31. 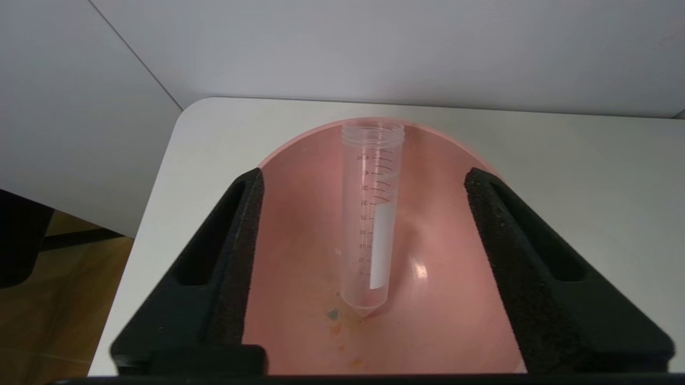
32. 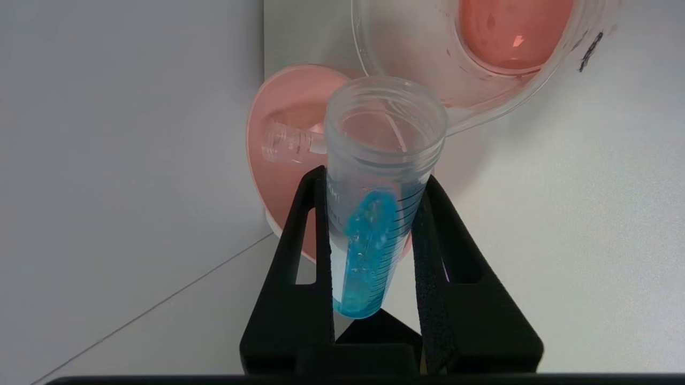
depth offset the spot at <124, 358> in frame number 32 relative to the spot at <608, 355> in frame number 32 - 11 centimetres
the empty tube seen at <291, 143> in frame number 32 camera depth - 28 centimetres
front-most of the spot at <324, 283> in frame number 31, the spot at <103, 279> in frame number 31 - the spot at <324, 283> in frame number 31
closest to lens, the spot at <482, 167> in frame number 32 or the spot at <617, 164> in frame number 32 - the spot at <617, 164> in frame number 32
